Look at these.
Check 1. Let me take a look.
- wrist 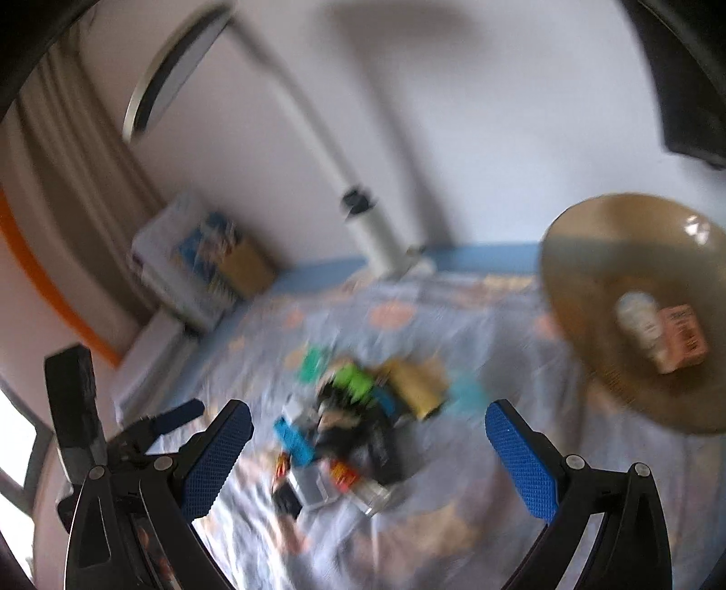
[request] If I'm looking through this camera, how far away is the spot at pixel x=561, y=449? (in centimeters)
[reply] 15.7
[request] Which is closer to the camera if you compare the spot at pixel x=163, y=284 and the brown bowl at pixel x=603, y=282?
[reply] brown bowl at pixel x=603, y=282
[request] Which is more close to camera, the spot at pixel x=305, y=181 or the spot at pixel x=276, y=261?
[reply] spot at pixel x=305, y=181
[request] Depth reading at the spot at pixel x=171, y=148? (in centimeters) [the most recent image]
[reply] 47.9
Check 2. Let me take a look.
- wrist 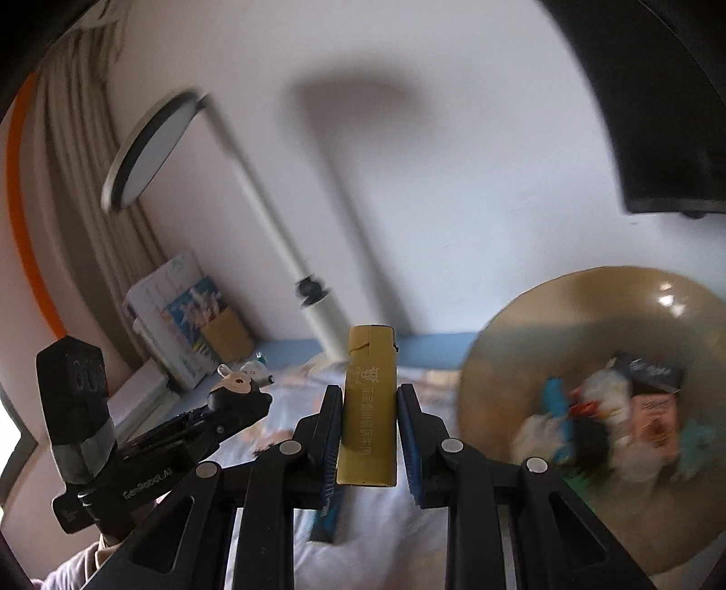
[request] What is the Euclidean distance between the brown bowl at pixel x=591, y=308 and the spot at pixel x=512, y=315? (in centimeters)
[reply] 10.0
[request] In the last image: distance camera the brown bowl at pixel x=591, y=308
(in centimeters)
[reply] 22.7
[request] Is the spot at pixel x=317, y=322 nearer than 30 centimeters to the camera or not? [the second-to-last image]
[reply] No.
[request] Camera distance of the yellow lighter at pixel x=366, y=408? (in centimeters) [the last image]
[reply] 11.3
